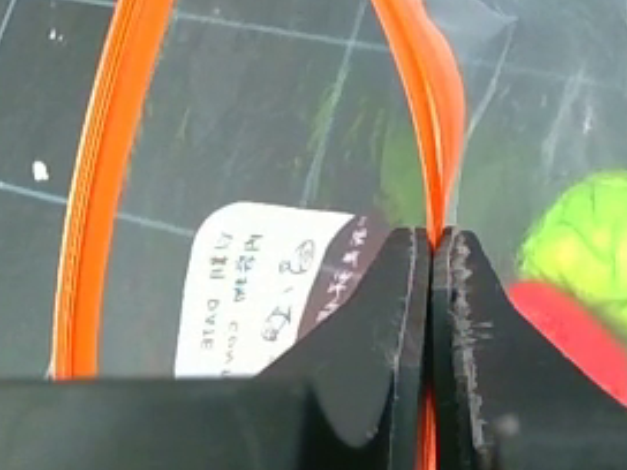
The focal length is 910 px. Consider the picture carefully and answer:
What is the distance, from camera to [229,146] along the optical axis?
1.574ft

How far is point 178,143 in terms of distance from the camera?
488mm

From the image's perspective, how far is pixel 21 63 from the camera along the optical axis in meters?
0.513

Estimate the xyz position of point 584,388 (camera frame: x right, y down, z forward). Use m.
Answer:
(0.025, 0.014, 0.084)

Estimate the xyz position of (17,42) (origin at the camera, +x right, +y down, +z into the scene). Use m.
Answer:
(-0.162, -0.107, 0.518)

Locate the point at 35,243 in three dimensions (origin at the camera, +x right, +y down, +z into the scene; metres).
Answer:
(-0.140, 0.003, 0.488)

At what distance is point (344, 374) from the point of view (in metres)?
0.088

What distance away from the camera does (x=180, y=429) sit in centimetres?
3.8

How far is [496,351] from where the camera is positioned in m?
0.094

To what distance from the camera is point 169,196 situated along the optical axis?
485mm

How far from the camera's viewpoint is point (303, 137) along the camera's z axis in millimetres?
467

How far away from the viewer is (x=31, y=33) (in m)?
0.515
